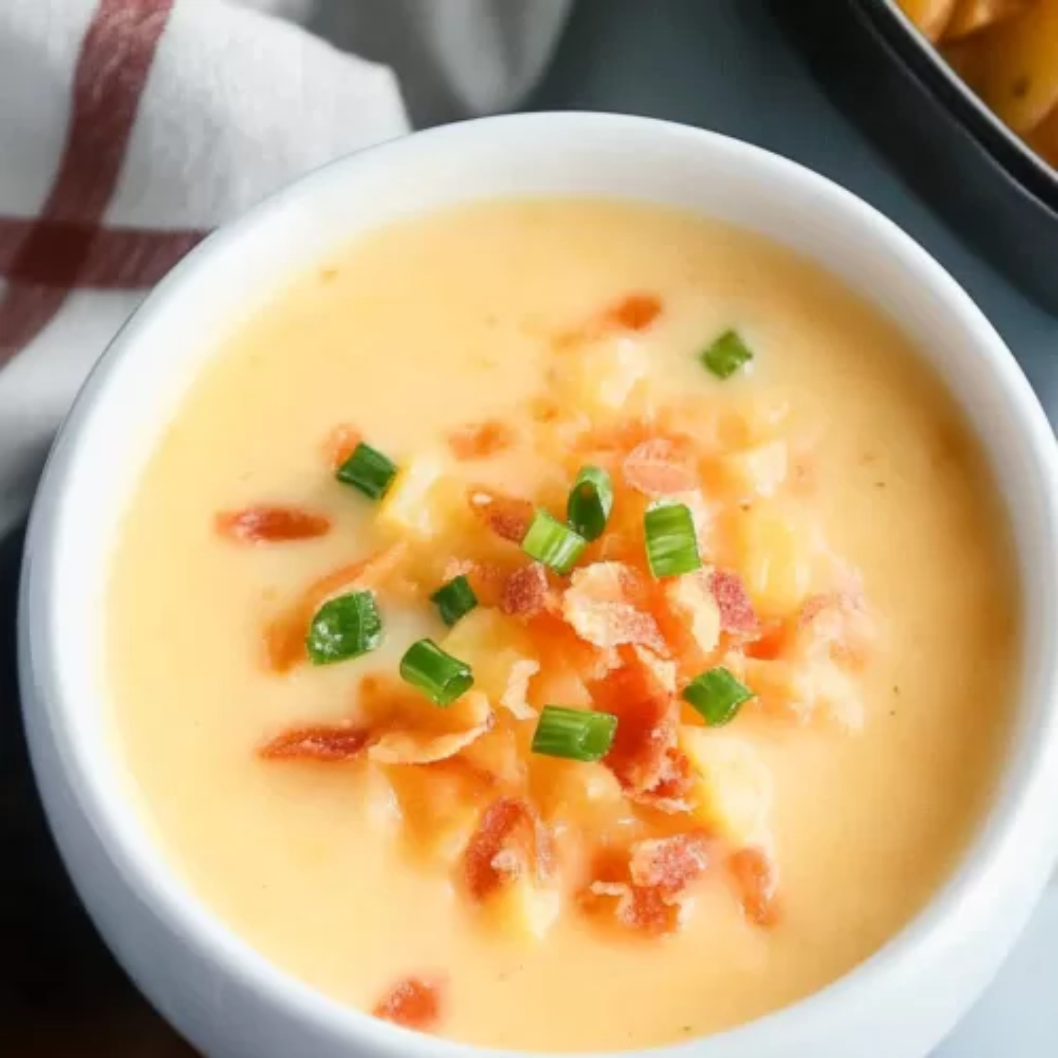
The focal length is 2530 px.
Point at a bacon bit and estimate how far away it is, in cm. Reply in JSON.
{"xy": [646, 737], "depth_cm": 29.6}
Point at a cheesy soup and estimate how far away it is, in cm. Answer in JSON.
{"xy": [563, 625], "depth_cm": 30.2}
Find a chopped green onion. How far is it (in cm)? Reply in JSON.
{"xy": [574, 733], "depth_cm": 29.2}
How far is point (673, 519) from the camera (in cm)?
30.6
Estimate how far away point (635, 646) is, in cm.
30.1
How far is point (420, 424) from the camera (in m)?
0.331
